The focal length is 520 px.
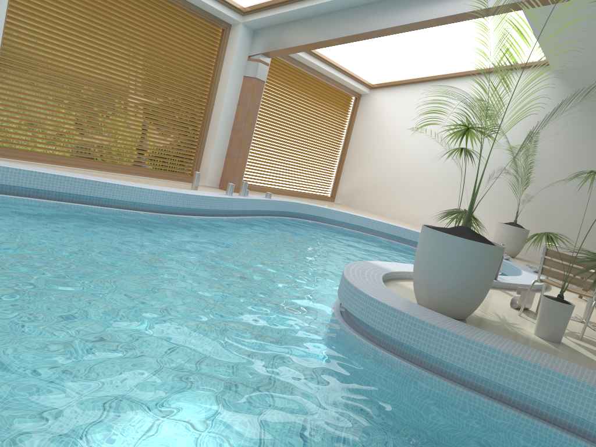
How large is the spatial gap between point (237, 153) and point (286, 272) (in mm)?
4848

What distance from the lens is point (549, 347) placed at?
3.91 meters

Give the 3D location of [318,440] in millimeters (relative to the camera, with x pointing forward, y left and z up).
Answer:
(2284, -89, -959)

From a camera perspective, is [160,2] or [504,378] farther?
[160,2]

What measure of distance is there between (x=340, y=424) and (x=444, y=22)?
706 cm

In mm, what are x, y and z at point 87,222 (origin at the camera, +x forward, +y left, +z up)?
(5478, 2239, 15)

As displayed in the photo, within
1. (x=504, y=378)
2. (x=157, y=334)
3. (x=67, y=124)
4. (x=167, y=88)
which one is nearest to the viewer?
(x=157, y=334)

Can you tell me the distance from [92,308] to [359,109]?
463 inches

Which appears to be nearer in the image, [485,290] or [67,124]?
[485,290]

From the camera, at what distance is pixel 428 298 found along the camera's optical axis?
4.03 meters

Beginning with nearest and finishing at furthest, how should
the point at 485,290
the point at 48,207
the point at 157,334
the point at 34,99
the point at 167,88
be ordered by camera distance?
the point at 157,334 < the point at 485,290 < the point at 48,207 < the point at 167,88 < the point at 34,99

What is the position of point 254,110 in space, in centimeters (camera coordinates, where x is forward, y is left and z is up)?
(982, 84, 215)

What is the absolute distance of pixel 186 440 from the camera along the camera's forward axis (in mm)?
2044

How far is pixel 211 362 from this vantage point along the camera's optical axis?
2.81 meters

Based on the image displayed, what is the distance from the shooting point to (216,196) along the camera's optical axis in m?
7.85

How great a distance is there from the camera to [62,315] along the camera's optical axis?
294cm

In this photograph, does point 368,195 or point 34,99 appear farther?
point 34,99

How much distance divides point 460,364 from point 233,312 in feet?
5.21

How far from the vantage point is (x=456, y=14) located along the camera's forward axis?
24.9 feet

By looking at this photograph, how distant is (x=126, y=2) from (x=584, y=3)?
7150mm

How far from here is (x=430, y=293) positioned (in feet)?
13.1

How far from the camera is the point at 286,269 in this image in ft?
18.2

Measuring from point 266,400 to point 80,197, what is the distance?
4750 millimetres
